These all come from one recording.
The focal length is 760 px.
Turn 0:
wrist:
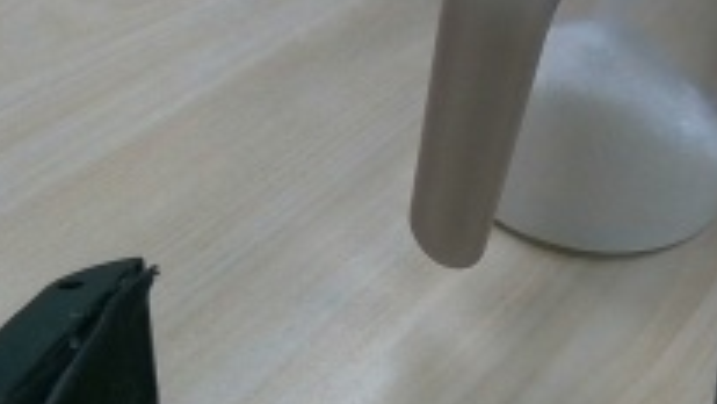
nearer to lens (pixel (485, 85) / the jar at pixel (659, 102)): Pixel (485, 85).
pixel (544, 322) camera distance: 0.168 meters.
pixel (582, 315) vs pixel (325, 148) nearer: Pixel (582, 315).
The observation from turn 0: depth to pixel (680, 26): 0.139 meters.
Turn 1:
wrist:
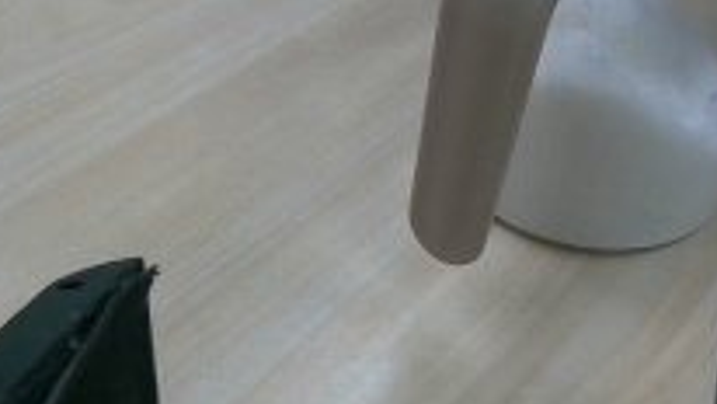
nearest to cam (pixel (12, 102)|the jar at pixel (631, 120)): The jar at pixel (631, 120).
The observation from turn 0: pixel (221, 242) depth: 0.180 meters.
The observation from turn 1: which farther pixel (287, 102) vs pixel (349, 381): Pixel (287, 102).
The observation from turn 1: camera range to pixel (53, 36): 0.230 meters.
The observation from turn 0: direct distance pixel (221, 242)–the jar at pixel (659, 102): 0.102 meters.
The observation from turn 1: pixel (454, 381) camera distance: 0.156 meters.
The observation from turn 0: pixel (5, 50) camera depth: 0.227 meters.
